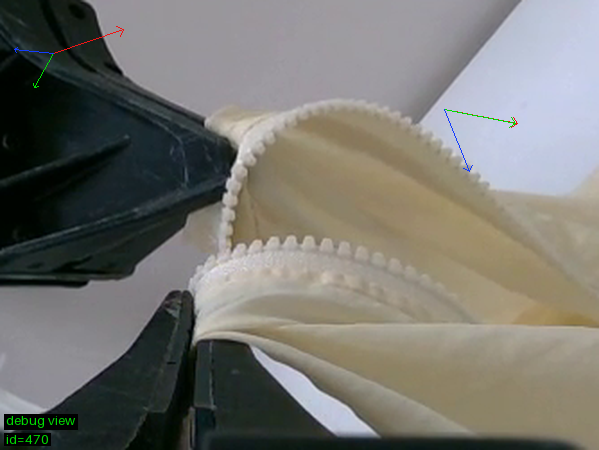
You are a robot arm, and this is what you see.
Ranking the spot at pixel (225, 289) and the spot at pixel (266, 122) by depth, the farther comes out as the spot at pixel (266, 122).
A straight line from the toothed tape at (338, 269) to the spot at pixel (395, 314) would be 1.5 cm long.
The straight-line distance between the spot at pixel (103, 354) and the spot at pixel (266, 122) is 71.7 cm.
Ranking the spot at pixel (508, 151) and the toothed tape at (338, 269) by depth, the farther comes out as the spot at pixel (508, 151).
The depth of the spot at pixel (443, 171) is 17.6 cm.
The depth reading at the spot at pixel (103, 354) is 82.0 cm.
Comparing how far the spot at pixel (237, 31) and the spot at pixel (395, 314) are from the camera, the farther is the spot at pixel (237, 31).
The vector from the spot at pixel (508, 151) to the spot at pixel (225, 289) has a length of 55.2 cm.
